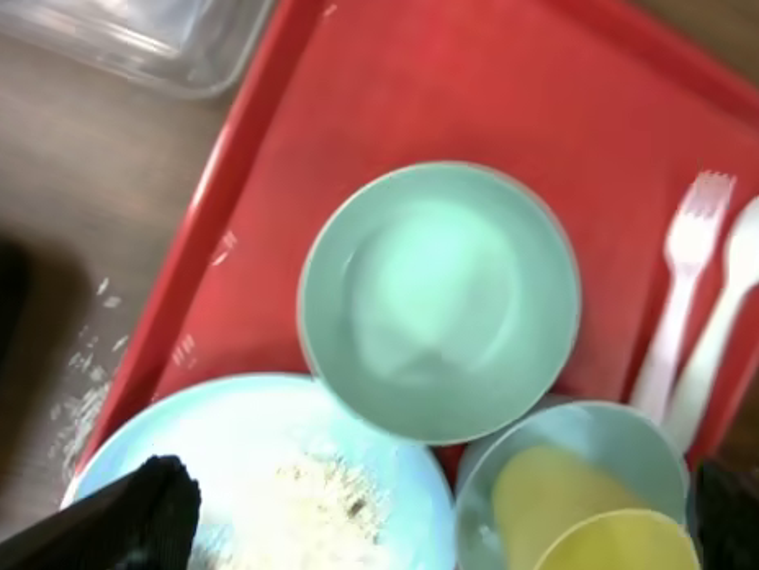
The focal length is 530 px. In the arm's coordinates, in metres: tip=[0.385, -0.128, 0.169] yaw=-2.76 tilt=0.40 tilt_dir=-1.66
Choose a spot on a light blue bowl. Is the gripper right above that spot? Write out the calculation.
Light blue bowl: pixel (229, 425)
Spot straight below the gripper: (374, 327)
Gap right in the picture ≈ -0.069 m
Gap up in the picture ≈ -0.046 m
Picture right, in the arm's axes = (cos(yaw), sin(yaw)) = (cos(-2.76), sin(-2.76)) = (-0.928, -0.372)
Picture up, in the arm's axes = (-sin(yaw), cos(yaw)) = (0.372, -0.928)
Move = gap right × picture right + gap up × picture up = -0.069 × (-0.928, -0.372) + (-0.046) × (0.372, -0.928) = (0.047, 0.068) m
Target = tip + move = (0.385, -0.128) + (0.047, 0.068) = (0.432, -0.060) m
Length of the move = √(0.047² + 0.068²) = 0.083 m
Lined up (within 0.02 m)? 0.083 ≥ 0.02, so no
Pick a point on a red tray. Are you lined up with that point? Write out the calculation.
Red tray: pixel (548, 89)
Spot straight below the gripper: (374, 327)
Gap right in the picture ≈ 0.087 m
Gap up in the picture ≈ 0.120 m
Picture right, in the arm's axes = (cos(yaw), sin(yaw)) = (cos(-2.76), sin(-2.76)) = (-0.928, -0.372)
Picture up, in the arm's axes = (-sin(yaw), cos(yaw)) = (0.372, -0.928)
Move = gap right × picture right + gap up × picture up = 0.087 × (-0.928, -0.372) + 0.120 × (0.372, -0.928) = (-0.036, -0.144) m
Target = tip + move = (0.385, -0.128) + (-0.036, -0.144) = (0.349, -0.272) m
Length of the move = √((-0.036)² + (-0.144)²) = 0.148 m
Lined up (within 0.02 m)? 0.148 ≥ 0.02, so no
